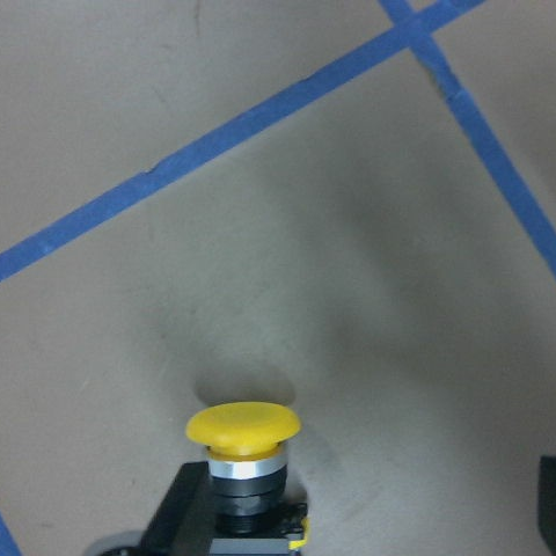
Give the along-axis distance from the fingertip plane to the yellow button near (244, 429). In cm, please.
1.1 cm
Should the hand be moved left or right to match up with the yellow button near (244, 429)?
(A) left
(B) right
(A)
